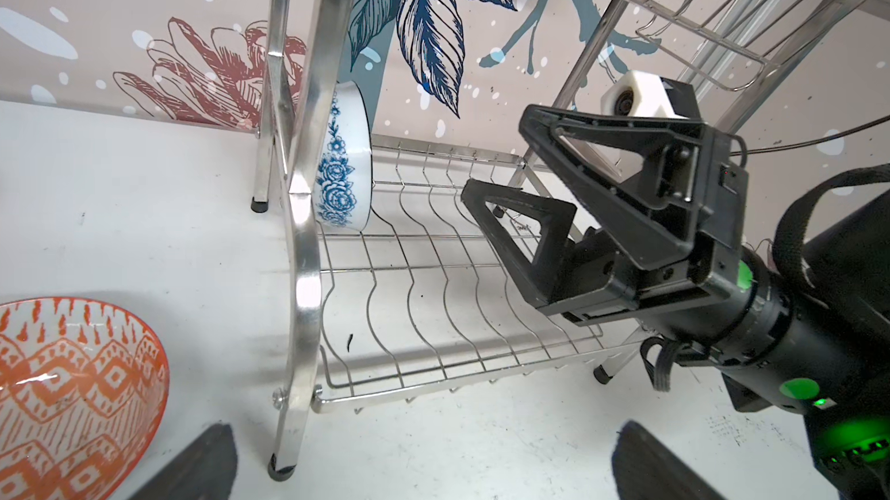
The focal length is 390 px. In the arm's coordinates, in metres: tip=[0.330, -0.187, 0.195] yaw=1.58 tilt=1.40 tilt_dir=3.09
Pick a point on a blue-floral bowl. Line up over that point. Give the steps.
Blue-floral bowl: pixel (344, 168)
Going straight down, the gripper lands: below the picture
Error right in the picture ≈ -0.034 m
Error up in the picture ≈ 0.196 m
Picture right, in the arm's axes = (cos(yaw), sin(yaw)) = (cos(1.58), sin(1.58)) = (-0.009, 1.000)
Picture up, in the arm's axes = (-sin(yaw), cos(yaw)) = (-1.000, -0.009)
Move = error right × picture right + error up × picture up = -0.034 × (-0.009, 1.000) + 0.196 × (-1.000, -0.009) = (-0.196, -0.036) m
Target = tip + move = (0.330, -0.187) + (-0.196, -0.036) = (0.134, -0.223) m
Distance to move = √((-0.196)² + (-0.036)²) = 0.199 m
Lined up before moving (within 0.02 m)? 0.199 ≥ 0.02, so no
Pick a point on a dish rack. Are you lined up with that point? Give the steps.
Dish rack: pixel (305, 239)
Going straight down, the gripper lands: below the picture
Error right in the picture ≈ -0.042 m
Error up in the picture ≈ 0.092 m
Picture right, in the arm's axes = (cos(yaw), sin(yaw)) = (cos(1.58), sin(1.58)) = (-0.009, 1.000)
Picture up, in the arm's axes = (-sin(yaw), cos(yaw)) = (-1.000, -0.009)
Move = error right × picture right + error up × picture up = -0.042 × (-0.009, 1.000) + 0.092 × (-1.000, -0.009) = (-0.092, -0.043) m
Target = tip + move = (0.330, -0.187) + (-0.092, -0.043) = (0.238, -0.230) m
Distance to move = √((-0.092)² + (-0.043)²) = 0.102 m
Lined up (within 0.02 m)? 0.102 ≥ 0.02, so no
